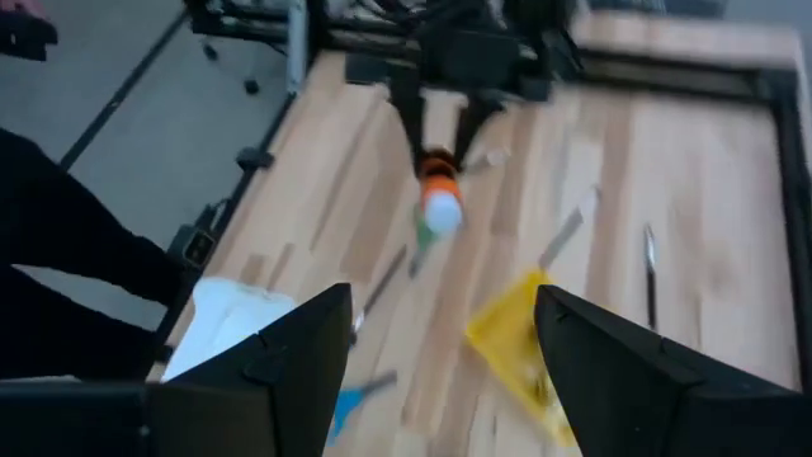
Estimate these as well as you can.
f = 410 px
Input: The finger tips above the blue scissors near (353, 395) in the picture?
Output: Yes.
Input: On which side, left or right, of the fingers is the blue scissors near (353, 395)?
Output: Confirmed: left.
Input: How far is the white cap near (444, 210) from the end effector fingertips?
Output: My estimate: 21.6 cm.
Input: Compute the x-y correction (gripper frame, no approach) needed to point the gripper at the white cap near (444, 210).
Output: It's 1.9 cm to the right and 4.3 cm down in the gripper's frame.
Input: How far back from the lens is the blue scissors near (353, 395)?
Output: Around 47.1 cm.
